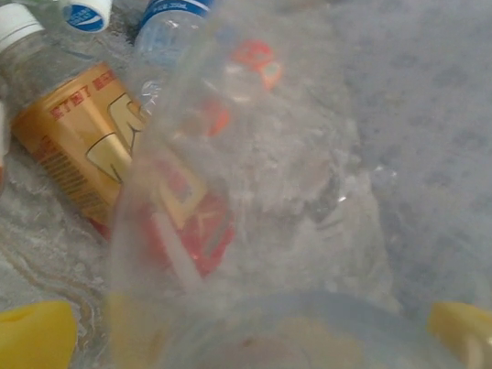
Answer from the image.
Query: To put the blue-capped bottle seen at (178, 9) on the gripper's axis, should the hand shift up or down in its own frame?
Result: In the gripper frame, pointing straight at the blue-capped bottle seen at (178, 9) requires the gripper to move up.
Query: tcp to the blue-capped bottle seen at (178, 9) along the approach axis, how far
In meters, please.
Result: Counting only the direction the gripper points, the blue-capped bottle seen at (178, 9) is ahead of the jaw tips by 0.223 m.
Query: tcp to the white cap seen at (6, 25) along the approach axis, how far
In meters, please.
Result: Counting only the direction the gripper points, the white cap seen at (6, 25) is ahead of the jaw tips by 0.125 m.
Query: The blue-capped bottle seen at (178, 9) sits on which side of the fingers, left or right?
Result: Relative to my fingers, the blue-capped bottle seen at (178, 9) is on my left.
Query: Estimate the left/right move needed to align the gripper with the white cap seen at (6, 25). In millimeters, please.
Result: The side-to-side move that centers the gripper on the white cap seen at (6, 25) is 122 mm left.
